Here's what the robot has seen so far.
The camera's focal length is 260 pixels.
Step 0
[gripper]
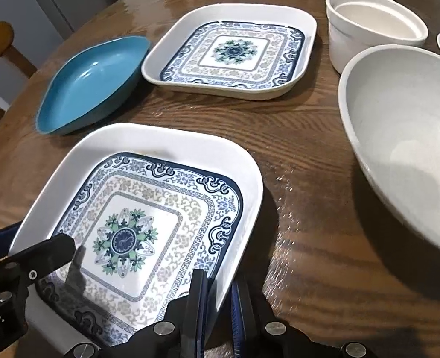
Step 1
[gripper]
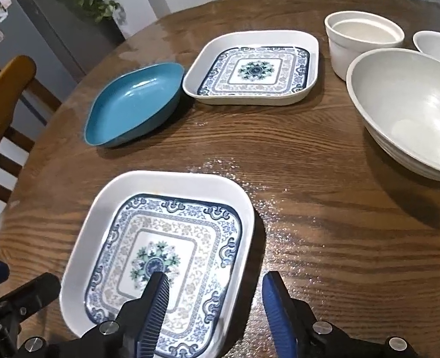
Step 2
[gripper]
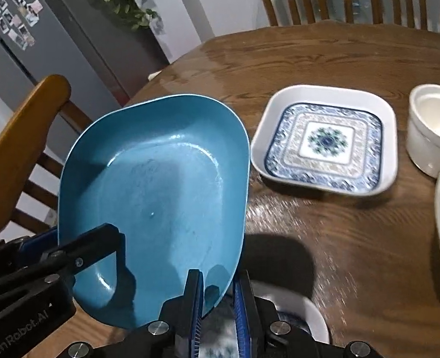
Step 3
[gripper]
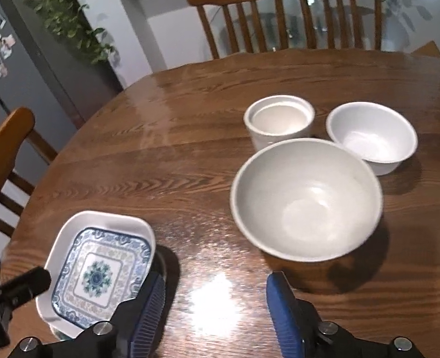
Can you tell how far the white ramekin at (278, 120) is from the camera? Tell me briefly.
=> Looks like 341 mm.
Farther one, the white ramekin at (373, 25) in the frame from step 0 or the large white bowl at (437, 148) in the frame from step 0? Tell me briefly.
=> The white ramekin sits farther back.
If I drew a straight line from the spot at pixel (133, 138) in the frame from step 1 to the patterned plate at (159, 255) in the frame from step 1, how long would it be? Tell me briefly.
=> About 139 mm.
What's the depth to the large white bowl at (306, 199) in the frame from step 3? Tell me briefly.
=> I'd estimate 284 mm.
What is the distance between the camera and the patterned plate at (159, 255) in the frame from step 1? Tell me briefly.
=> It's about 191 mm away.
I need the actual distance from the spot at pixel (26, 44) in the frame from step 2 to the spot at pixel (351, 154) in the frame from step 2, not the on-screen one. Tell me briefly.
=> The distance is about 1297 mm.
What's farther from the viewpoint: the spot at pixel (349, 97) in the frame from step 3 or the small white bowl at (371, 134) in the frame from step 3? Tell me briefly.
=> the spot at pixel (349, 97) in the frame from step 3
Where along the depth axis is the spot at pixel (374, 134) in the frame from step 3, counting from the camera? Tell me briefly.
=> The spot at pixel (374, 134) in the frame from step 3 sits about 319 mm away.
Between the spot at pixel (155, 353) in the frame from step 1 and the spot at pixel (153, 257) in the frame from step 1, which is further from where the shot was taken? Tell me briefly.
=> It's the spot at pixel (153, 257) in the frame from step 1.
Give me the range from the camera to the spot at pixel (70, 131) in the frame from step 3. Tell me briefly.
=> About 1183 mm from the camera.
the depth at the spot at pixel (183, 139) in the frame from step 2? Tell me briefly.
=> The depth is 164 mm.
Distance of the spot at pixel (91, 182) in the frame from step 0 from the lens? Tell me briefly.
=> Somewhere near 176 mm.
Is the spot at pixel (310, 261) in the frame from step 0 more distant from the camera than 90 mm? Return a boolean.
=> true
